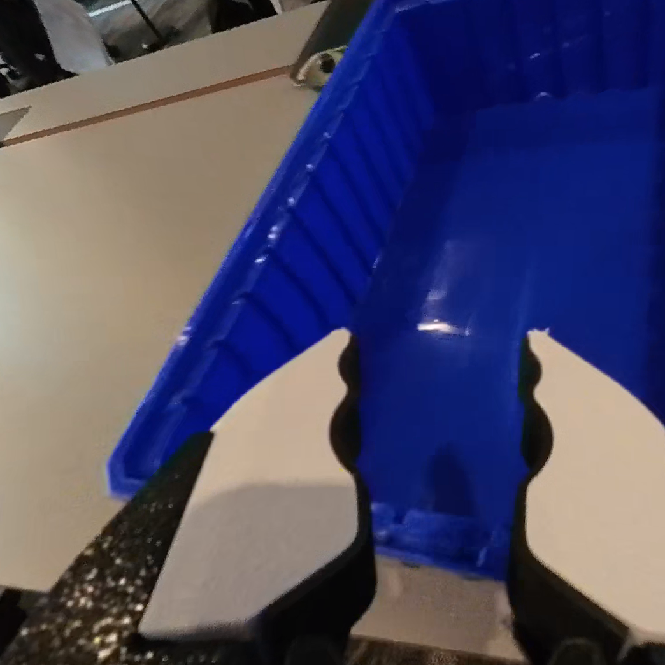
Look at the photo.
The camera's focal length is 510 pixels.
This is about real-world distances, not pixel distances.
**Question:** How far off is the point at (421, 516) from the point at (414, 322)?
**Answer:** 17.9 centimeters

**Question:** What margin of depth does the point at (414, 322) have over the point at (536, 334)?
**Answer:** 22.2 centimeters

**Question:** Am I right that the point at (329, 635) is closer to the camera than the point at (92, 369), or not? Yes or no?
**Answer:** Yes

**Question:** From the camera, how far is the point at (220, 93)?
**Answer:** 70.6 centimeters

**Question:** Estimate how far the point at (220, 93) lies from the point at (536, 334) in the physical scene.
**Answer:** 67.7 centimeters

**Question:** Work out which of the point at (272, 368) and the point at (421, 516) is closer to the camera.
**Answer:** The point at (421, 516)

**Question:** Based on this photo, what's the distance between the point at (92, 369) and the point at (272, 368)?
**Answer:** 22.9 centimeters

